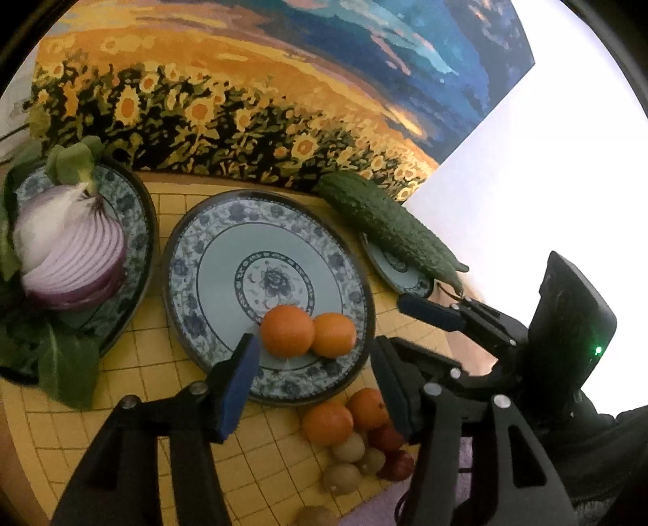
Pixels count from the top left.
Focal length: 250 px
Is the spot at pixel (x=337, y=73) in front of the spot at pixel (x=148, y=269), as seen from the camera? no
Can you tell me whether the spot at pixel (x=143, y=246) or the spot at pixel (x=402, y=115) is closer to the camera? the spot at pixel (x=143, y=246)
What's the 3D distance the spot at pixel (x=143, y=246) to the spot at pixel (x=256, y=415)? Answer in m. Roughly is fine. 0.13 metres
